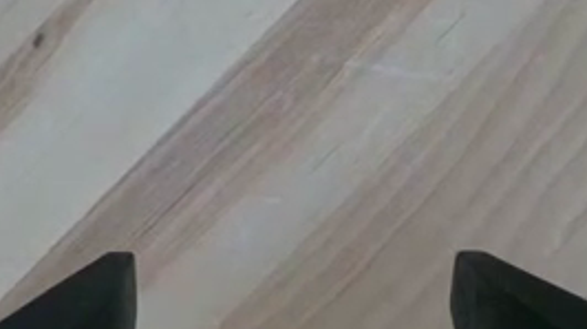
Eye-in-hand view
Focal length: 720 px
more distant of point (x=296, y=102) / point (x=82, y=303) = point (x=296, y=102)
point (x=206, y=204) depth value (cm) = 19.3
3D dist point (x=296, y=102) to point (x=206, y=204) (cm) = 3.7
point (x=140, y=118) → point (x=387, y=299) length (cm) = 8.2
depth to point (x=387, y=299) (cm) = 19.0
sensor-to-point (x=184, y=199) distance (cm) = 19.3
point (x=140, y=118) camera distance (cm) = 19.5
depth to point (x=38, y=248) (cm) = 19.2
